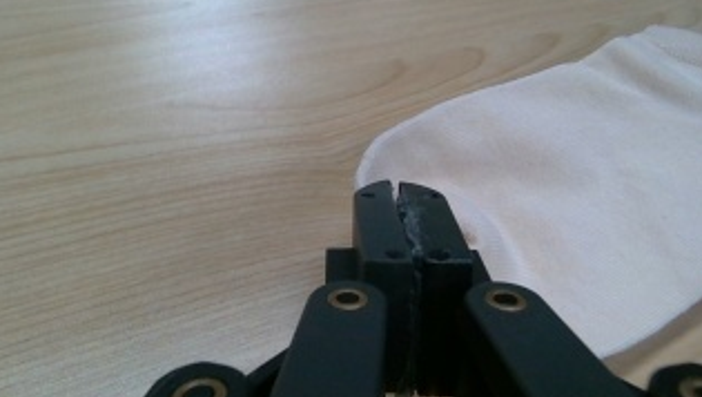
range delta the spot at pixel <417, 36> minus the spot at pixel <422, 170> (metres) ... 0.073
the spot at pixel <143, 241> camera range (metres) ... 0.139
estimated 3D distance, the spot at pixel <417, 36> to the spot at pixel <422, 170> (metres) ... 0.098
